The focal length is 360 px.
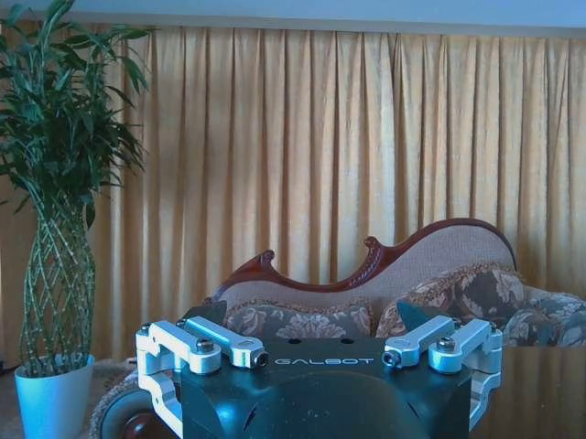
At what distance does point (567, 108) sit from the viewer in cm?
255.4

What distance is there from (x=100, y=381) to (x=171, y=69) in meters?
2.080

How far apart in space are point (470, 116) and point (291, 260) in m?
1.609

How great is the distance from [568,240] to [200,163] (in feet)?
8.739

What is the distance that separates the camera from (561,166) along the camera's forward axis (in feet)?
8.393

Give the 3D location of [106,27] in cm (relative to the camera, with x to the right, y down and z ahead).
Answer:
(-124.0, -129.5, 236.4)

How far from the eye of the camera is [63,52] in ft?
5.708

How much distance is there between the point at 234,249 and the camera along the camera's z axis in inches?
98.12

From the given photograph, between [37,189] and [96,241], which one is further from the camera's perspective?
[96,241]

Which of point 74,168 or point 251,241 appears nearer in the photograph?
point 74,168

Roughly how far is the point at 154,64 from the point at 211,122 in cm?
54.0

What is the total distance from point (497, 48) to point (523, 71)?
246 mm

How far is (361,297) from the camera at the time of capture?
71.06 inches

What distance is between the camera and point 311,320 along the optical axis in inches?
66.35

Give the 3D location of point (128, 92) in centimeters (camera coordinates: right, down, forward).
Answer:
(-111.4, -88.0, 241.2)

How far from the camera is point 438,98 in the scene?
99.15 inches

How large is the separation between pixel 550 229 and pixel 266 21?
7.996 ft

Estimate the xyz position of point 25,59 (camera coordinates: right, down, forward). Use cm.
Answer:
(-123.8, -75.3, 164.7)

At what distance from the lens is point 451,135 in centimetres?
253.5

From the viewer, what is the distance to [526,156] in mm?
2550
